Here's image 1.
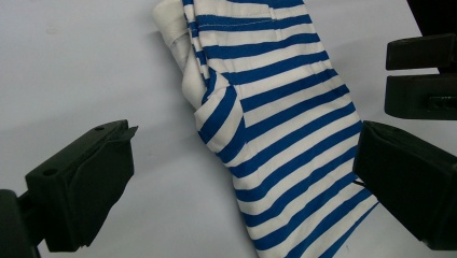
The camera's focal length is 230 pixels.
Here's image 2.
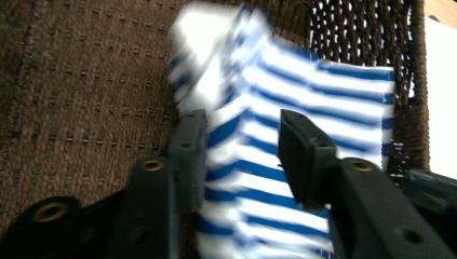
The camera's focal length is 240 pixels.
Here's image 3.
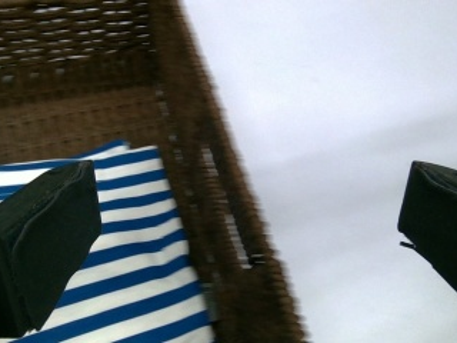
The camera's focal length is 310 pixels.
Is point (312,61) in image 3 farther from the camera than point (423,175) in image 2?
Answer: yes
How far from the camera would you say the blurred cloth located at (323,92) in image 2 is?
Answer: 6.9 in
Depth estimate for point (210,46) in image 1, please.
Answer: 5.7 in
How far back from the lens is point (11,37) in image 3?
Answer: 9.7 in
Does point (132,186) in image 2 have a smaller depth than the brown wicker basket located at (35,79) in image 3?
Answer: yes
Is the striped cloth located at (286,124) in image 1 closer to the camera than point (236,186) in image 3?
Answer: no
